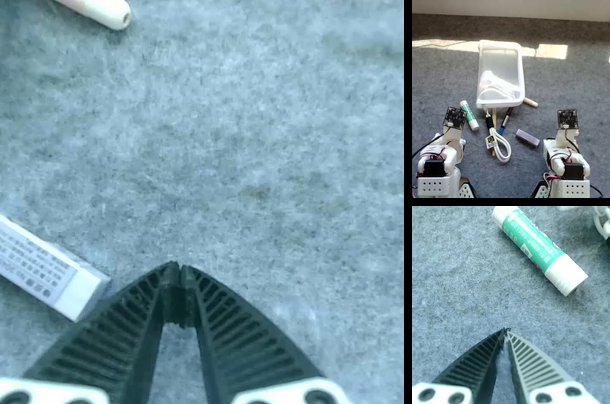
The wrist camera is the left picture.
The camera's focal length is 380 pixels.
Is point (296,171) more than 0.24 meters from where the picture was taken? Nope
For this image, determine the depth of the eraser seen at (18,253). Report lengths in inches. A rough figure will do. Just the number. 5
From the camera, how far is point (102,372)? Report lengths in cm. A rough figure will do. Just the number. 8
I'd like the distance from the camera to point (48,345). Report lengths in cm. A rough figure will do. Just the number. 13
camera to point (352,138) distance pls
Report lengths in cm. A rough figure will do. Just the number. 14
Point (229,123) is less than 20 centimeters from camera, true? Yep
